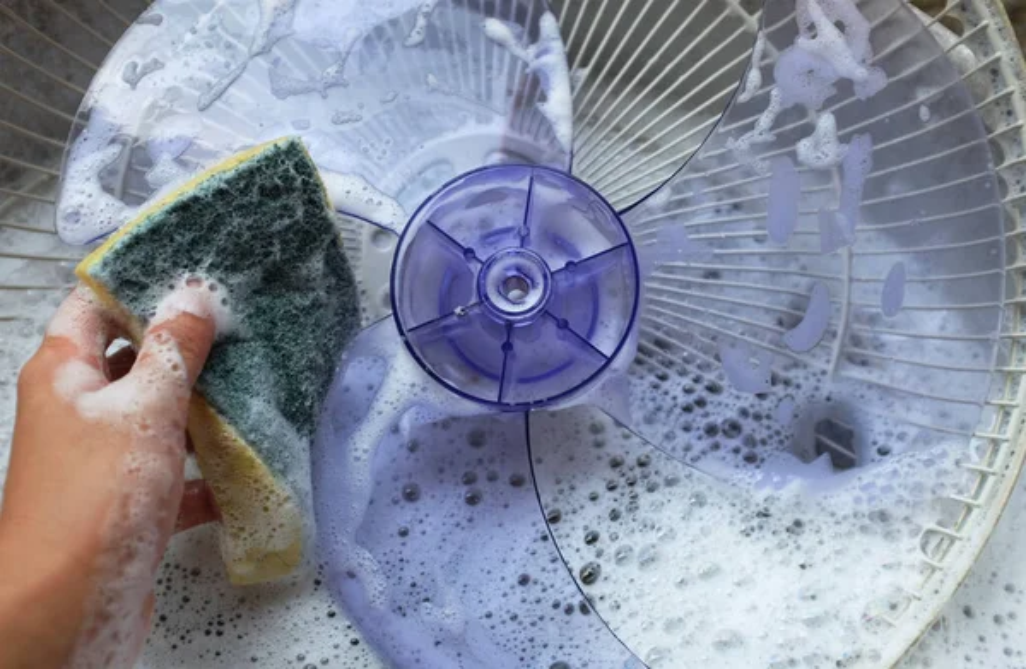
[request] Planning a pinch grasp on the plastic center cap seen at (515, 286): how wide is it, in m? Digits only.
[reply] 0.088
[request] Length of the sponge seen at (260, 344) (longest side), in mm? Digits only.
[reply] 137
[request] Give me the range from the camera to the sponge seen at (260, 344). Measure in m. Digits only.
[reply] 0.482
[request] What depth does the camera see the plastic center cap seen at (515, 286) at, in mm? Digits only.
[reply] 517
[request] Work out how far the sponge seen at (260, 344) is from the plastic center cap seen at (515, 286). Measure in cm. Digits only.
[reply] 9.4
